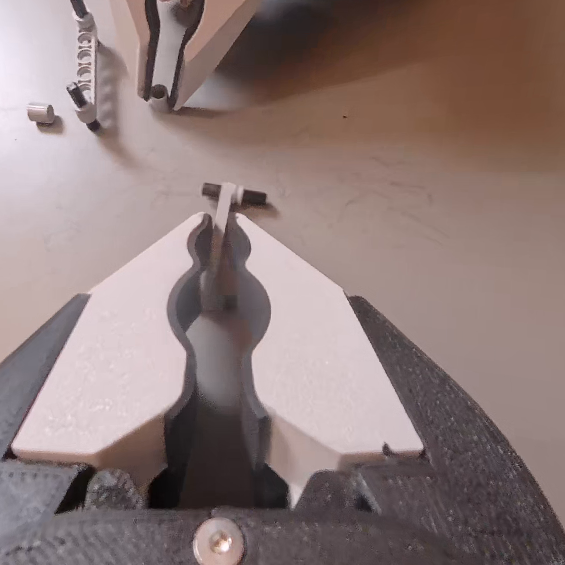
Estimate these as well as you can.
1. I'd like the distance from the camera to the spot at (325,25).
From the lens, the spot at (325,25) is about 17.8 centimetres away.
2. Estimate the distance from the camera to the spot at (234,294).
The camera is separated from the spot at (234,294) by 14.9 centimetres.
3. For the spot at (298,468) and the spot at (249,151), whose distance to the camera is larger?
Of the spot at (298,468) and the spot at (249,151), the one with the larger depth is the spot at (249,151).
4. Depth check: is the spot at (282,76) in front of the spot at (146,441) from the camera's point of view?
no
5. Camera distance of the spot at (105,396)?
The estimated depth of the spot at (105,396) from the camera is 7.0 centimetres.
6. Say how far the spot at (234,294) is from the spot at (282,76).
The spot at (234,294) and the spot at (282,76) sit about 9.4 centimetres from each other.
